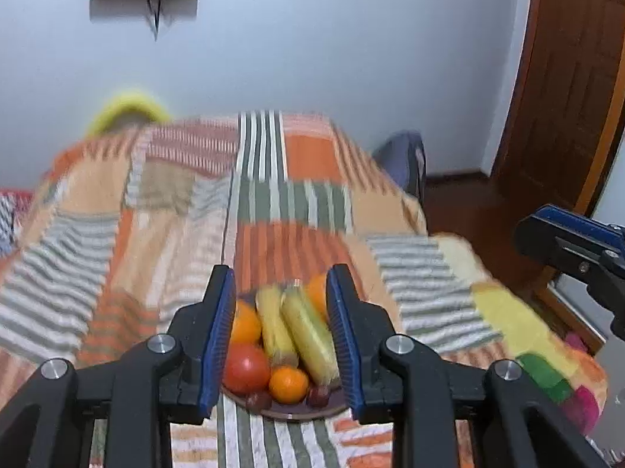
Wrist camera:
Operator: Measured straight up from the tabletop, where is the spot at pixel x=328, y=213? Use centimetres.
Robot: 0.0
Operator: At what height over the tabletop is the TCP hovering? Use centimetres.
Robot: 23.0
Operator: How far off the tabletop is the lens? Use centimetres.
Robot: 32.1
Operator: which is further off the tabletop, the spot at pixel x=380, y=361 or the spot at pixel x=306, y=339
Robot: spot at pixel x=380, y=361
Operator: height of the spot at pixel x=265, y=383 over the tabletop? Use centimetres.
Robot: 1.8
